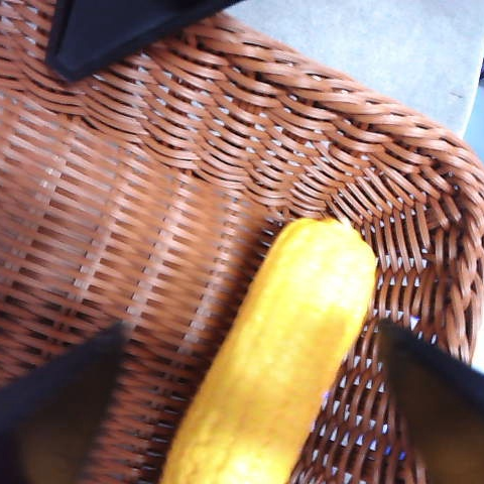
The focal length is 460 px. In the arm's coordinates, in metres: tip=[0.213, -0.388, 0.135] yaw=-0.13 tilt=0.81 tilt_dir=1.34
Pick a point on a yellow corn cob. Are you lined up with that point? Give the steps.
Yellow corn cob: pixel (243, 431)
Spot straight below the gripper: (241, 363)
Offset right in the image ≈ 0.001 m
Offset up in the image ≈ -0.023 m
Image right, in the arm's axes = (cos(yaw), sin(yaw)) = (cos(-0.13), sin(-0.13)) = (0.992, -0.130)
Image up, in the arm's axes = (-sin(yaw), cos(yaw)) = (0.130, 0.992)
Move = offset right × image right + offset up × image up = 0.001 × (0.992, -0.130) + (-0.023) × (0.130, 0.992) = (-0.002, -0.023) m
Goal = tip + move = (0.213, -0.388) + (-0.002, -0.023) = (0.211, -0.411) m
Length of the move = √((-0.002)² + (-0.023)²) = 0.023 m
Lined up (within 0.02 m)? 0.023 ≥ 0.02, so no
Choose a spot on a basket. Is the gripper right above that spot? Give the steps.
Basket: pixel (127, 194)
Spot straight below the gripper: (241, 363)
Offset right in the image ≈ -0.050 m
Offset up in the image ≈ 0.074 m
Image right, in the arm's axes = (cos(yaw), sin(yaw)) = (cos(-0.13), sin(-0.13)) = (0.992, -0.130)
Image up, in the arm's axes = (-sin(yaw), cos(yaw)) = (0.130, 0.992)
Move = offset right × image right + offset up × image up = -0.050 × (0.992, -0.130) + 0.074 × (0.130, 0.992) = (-0.040, 0.080) m
Goal = tip + move = (0.213, -0.388) + (-0.040, 0.080) = (0.173, -0.308) m
Length of the move = √((-0.040)² + 0.080²) = 0.089 m
Lined up (within 0.02 m)? 0.089 ≥ 0.02, so no
